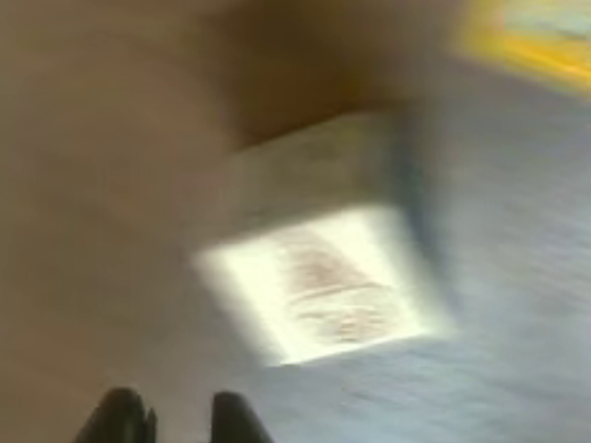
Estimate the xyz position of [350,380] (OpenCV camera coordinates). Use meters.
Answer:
(0.011, 0.035, 0.196)

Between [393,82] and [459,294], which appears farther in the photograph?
[459,294]

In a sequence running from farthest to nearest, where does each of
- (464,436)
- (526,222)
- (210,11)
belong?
(464,436) > (526,222) > (210,11)

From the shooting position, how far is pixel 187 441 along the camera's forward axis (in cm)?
21.7

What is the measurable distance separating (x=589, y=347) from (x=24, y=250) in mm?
121

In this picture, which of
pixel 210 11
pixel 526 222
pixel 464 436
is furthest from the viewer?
pixel 464 436

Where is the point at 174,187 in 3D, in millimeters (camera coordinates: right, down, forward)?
(-25, -7, 166)

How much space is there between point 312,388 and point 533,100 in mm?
87

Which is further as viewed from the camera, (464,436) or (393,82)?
(464,436)

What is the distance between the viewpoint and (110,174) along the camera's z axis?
6.53 inches

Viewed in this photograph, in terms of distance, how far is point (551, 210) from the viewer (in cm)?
16.1

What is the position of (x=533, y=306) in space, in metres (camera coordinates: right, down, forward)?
(0.046, 0.016, 0.176)

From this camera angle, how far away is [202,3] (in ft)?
0.461

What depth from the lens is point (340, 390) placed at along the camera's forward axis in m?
0.198

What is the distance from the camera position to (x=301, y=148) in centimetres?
15.1

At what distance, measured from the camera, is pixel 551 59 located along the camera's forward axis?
4.50 inches

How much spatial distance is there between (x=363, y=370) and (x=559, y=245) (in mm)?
53

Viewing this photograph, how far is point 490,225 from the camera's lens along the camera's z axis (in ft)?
0.540

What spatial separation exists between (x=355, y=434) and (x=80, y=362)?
0.068 metres

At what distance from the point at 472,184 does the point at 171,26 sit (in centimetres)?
6.2

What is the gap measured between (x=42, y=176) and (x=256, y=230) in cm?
5.6

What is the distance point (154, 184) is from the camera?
166mm
